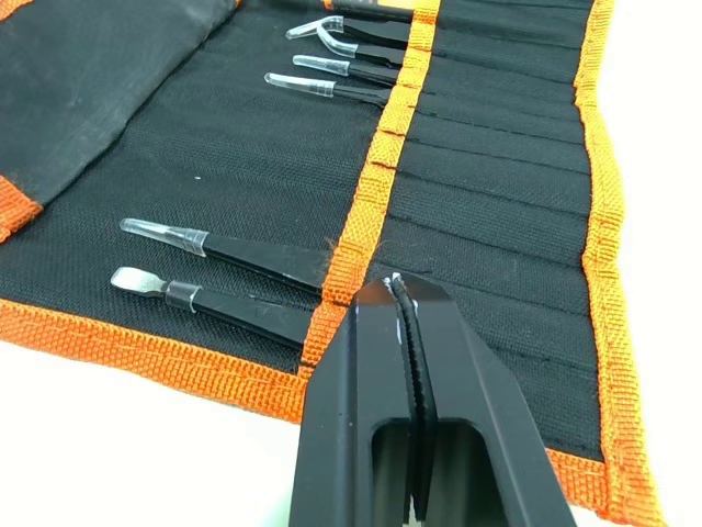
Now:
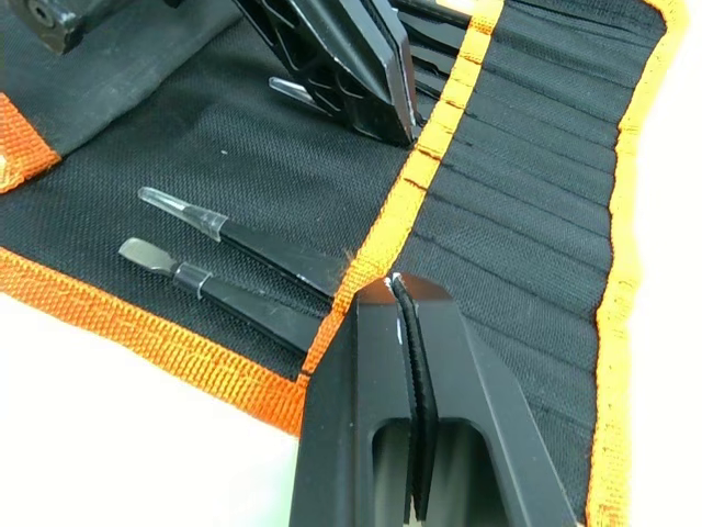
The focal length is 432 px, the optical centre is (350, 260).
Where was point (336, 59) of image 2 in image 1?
moved
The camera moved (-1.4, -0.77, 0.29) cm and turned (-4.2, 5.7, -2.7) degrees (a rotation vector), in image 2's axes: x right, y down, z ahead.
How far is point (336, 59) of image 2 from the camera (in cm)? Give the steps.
Same point in image 1: it moved, so can't triangulate
Depth by eye ~ 11.1 cm
